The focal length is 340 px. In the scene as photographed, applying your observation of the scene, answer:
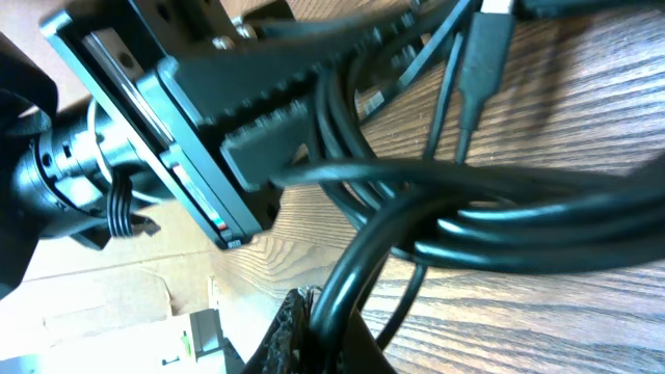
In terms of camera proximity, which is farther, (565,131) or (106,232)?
(106,232)

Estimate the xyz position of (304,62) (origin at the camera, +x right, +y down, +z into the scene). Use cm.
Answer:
(-0.8, -3.8, 10.5)

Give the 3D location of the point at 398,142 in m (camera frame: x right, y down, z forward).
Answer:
(0.040, -0.025, 0.198)

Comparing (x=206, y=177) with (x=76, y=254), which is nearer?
(x=206, y=177)

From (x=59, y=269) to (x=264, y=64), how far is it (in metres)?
0.864

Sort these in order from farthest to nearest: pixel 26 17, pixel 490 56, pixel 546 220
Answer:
pixel 26 17 > pixel 490 56 > pixel 546 220

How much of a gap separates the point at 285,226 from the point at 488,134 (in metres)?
0.265

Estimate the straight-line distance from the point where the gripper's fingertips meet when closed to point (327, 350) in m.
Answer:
0.029

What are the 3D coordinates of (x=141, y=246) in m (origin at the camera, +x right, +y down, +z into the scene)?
(-0.453, 0.149, 0.809)

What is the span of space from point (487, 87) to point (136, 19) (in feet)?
0.394

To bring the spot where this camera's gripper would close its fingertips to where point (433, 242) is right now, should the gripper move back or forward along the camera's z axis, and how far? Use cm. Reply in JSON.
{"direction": "back", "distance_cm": 1.9}

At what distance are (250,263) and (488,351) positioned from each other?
1.366ft

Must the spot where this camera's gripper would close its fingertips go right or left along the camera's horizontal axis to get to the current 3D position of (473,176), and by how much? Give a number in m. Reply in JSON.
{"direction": "right", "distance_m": 0.032}

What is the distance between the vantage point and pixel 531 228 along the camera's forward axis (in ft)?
0.222

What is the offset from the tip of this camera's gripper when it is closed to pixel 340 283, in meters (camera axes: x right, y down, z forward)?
(0.003, -0.014, -0.022)

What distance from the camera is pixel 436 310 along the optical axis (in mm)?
185

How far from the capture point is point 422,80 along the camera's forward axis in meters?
0.177

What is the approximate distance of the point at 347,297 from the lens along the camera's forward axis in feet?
0.237

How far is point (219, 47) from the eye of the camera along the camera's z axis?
0.102m

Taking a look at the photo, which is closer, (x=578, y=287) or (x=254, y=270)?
(x=578, y=287)

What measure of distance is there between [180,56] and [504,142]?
126mm

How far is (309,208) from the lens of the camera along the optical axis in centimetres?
31.4

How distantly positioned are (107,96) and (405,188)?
96 mm

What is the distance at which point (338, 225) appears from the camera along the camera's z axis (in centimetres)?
27.0

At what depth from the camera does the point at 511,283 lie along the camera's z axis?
145 millimetres

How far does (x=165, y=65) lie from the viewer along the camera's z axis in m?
0.099

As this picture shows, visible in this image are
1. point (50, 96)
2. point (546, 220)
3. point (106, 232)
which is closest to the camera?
point (546, 220)
